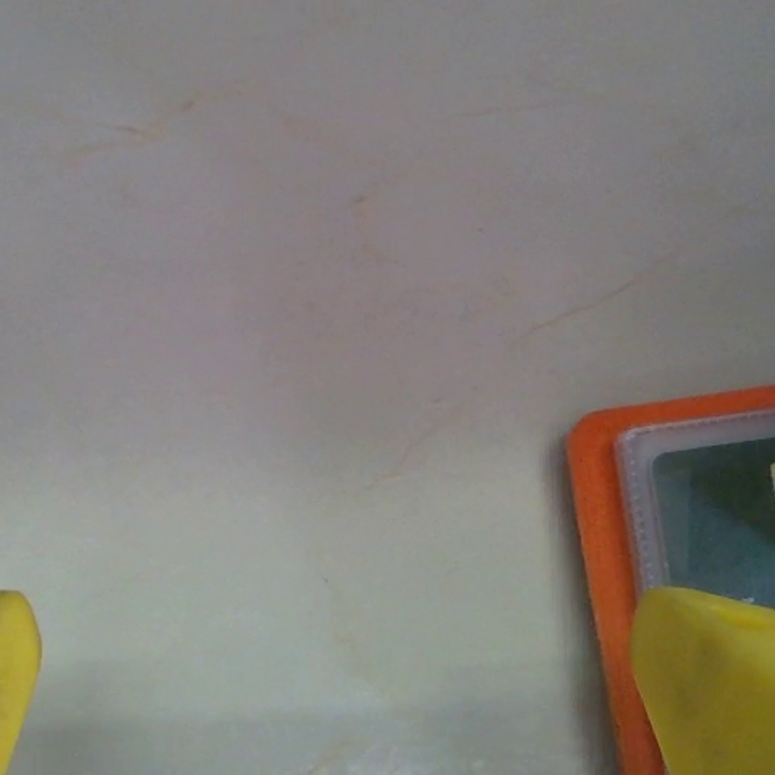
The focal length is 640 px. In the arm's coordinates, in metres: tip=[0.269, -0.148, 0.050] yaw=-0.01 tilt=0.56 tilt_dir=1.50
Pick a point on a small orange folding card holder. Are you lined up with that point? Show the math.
Small orange folding card holder: pixel (599, 549)
Where the gripper would land: (326, 579)
Error right in the image ≈ 0.055 m
Error up in the image ≈ 0.005 m
Image right, in the arm's axes = (cos(yaw), sin(yaw)) = (cos(-0.01), sin(-0.01)) = (1.000, -0.010)
Image up, in the arm's axes = (-sin(yaw), cos(yaw)) = (0.010, 1.000)
Move = error right × image right + error up × image up = 0.055 × (1.000, -0.010) + 0.005 × (0.010, 1.000) = (0.055, 0.004) m
New position = tip + move = (0.269, -0.148) + (0.055, 0.004) = (0.324, -0.144) m
Length of the move = √(0.055² + 0.004²) = 0.055 m
Lined up (within 0.02 m)? 0.055 ≥ 0.02, so no
